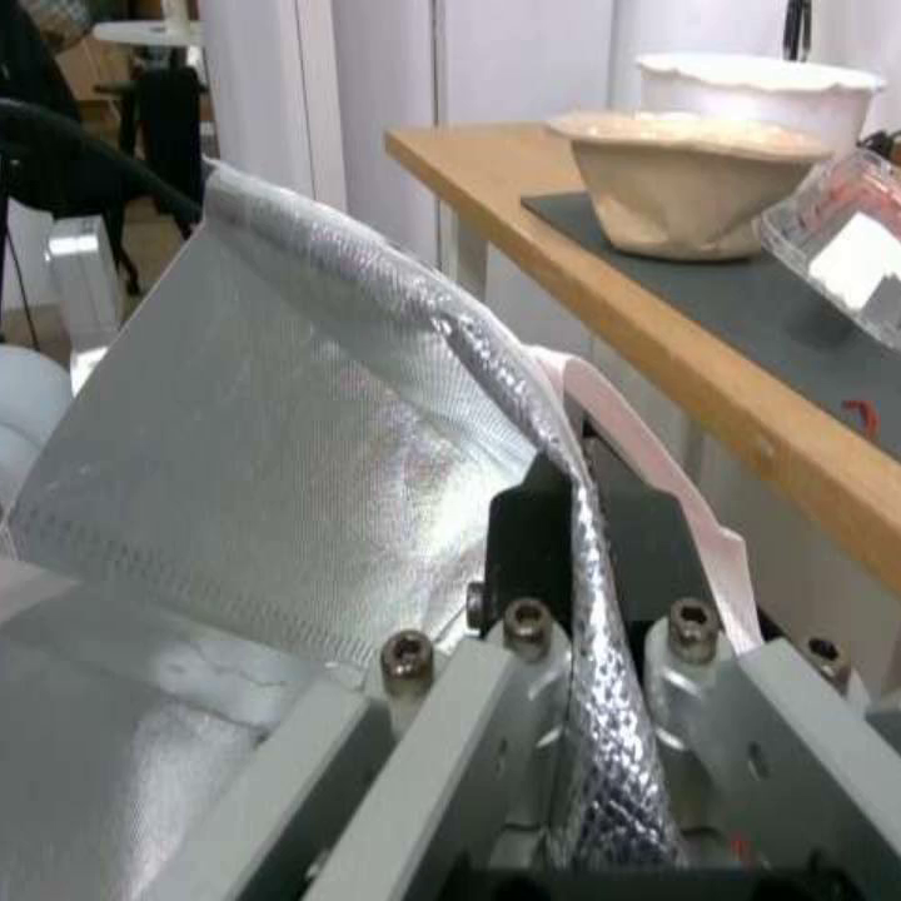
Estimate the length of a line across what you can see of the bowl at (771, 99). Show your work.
Actual size ≈ 18.7 cm
Opposite edges: (640, 78), (865, 115)
Size in the image = √((865 - 640)² + (115 - 78)²) = 228 px
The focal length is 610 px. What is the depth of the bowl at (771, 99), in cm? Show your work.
Depth = focal length · actual size / size in the image = 610 · 18.7 / 228 = 50.0 cm
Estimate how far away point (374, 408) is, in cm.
17.1
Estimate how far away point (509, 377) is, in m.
0.136
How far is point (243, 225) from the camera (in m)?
0.156
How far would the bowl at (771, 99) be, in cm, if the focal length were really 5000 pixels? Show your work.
Depth = focal length · actual size / size in the image = 5000 · 18.7 / 228 = 410.1 cm
